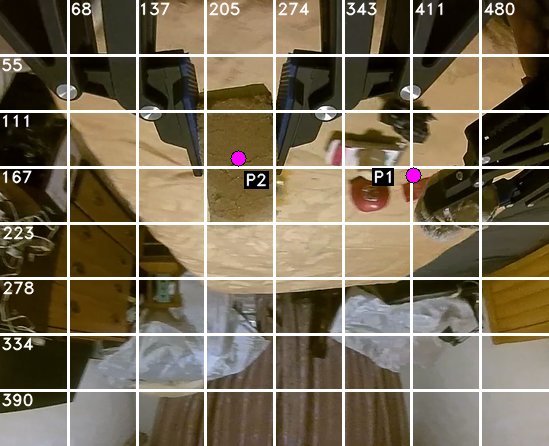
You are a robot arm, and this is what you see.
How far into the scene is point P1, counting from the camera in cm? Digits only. 52.5
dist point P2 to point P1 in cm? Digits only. 52.6
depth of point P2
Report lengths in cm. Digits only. 9.8
